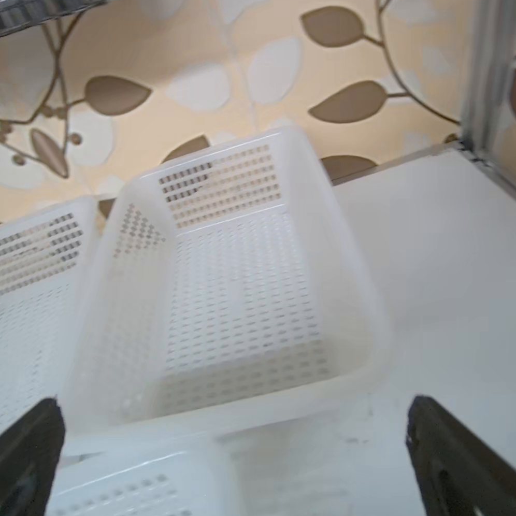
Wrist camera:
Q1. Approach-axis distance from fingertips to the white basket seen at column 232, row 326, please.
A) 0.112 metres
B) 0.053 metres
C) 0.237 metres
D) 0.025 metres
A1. C

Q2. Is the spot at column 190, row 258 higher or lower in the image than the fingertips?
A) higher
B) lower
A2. A

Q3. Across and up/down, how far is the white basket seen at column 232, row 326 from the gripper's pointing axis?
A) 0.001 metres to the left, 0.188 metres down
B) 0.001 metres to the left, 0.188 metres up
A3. A

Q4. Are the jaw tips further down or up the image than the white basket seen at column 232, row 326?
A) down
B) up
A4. A

